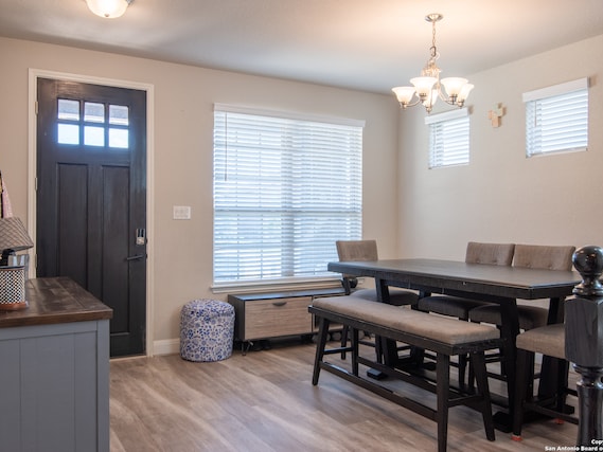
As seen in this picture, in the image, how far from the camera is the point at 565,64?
4.11 meters

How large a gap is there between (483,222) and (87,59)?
377 cm

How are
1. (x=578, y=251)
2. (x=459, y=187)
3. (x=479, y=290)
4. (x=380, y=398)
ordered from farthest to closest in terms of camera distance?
(x=459, y=187)
(x=380, y=398)
(x=479, y=290)
(x=578, y=251)

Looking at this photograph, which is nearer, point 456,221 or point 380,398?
point 380,398

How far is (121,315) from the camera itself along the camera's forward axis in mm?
4384

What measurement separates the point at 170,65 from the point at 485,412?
3.72m

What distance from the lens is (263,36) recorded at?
3.87m

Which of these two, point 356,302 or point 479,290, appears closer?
point 479,290

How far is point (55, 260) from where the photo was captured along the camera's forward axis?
4.13 m

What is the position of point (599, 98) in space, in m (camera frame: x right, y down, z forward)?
(2.24, -0.96, 3.90)

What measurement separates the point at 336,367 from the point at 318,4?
2419mm

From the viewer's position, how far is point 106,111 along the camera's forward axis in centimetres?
432

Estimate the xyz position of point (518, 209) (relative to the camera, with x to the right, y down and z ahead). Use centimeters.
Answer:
(189, -15, 451)

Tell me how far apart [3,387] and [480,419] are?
2537 mm

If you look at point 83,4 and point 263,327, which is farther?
point 263,327

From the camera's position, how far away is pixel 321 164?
5416 mm

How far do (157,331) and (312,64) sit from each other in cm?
274

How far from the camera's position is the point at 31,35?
12.7ft

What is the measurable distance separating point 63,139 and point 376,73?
283cm

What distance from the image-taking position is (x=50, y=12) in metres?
3.42

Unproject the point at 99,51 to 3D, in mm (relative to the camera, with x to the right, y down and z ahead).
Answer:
(-1680, -1451, 4258)

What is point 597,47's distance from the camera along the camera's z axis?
391cm

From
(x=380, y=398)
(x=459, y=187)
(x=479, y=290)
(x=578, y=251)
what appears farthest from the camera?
(x=459, y=187)
